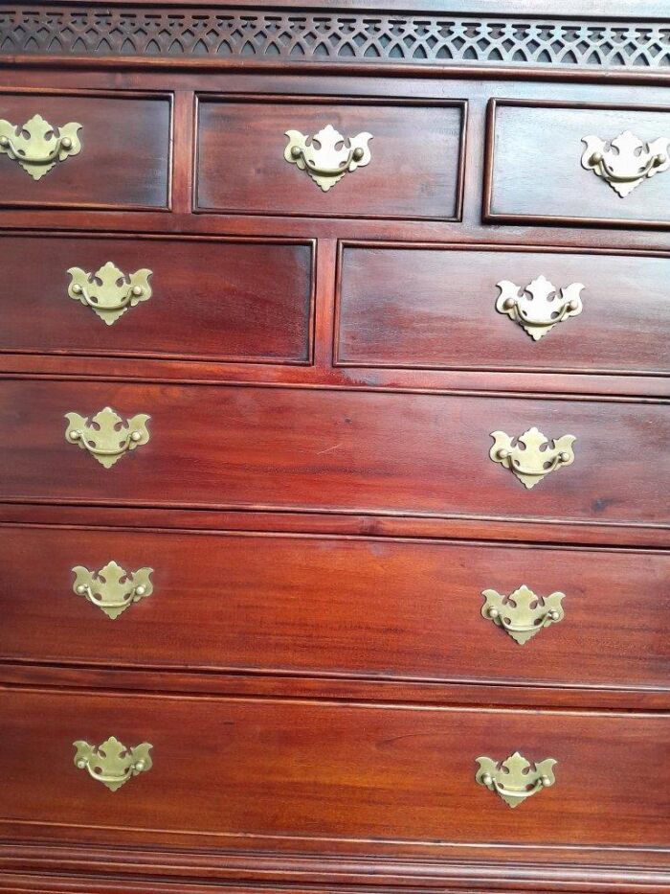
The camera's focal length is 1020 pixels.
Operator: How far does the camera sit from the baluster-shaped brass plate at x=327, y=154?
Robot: approximately 122.6 cm
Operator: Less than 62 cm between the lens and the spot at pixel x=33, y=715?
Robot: no
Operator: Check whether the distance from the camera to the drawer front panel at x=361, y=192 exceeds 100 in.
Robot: no
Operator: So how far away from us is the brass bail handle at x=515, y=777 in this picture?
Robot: approximately 128.4 cm
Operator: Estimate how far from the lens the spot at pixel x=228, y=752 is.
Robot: approximately 129.6 cm
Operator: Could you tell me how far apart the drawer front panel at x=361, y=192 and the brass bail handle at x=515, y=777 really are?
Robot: approximately 75.1 cm
